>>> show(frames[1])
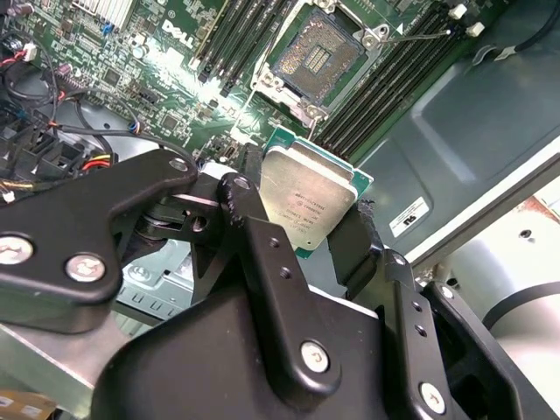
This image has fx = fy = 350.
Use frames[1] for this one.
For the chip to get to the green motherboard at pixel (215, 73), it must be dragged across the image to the left.
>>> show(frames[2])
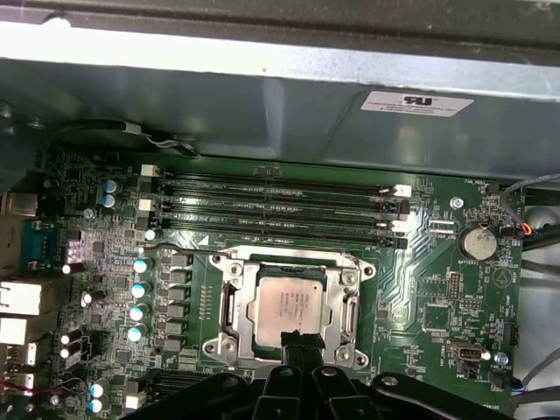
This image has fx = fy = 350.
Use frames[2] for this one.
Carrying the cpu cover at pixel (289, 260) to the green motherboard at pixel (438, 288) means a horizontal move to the right in the frame.
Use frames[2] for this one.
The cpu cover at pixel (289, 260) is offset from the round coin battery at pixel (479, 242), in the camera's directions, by 0.116 metres left, 0.011 metres down and 0.004 metres forward.
